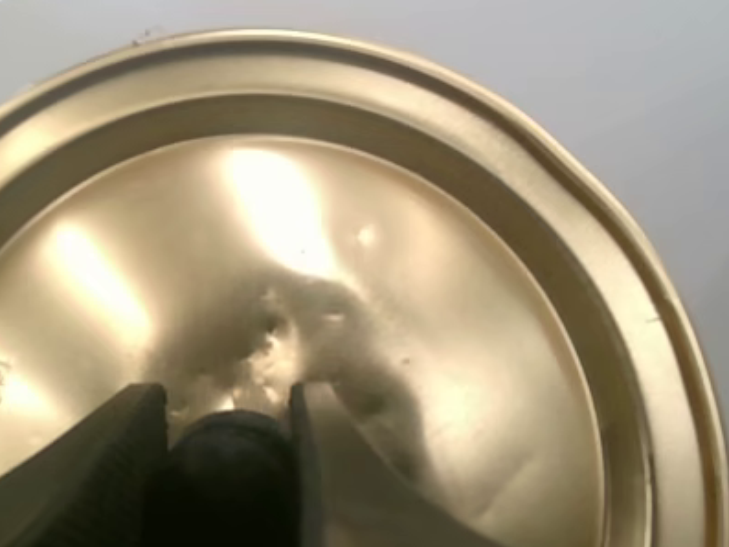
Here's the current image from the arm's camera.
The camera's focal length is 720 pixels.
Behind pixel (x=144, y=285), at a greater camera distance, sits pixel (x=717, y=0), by 0.44 metres.
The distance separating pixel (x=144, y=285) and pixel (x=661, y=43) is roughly 0.54 metres.
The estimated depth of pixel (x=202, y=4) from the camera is 0.46 metres.
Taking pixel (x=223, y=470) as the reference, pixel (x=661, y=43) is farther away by 0.45 metres.
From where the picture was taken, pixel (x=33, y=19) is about 0.44 metres away.
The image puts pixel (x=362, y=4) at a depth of 0.50 metres.
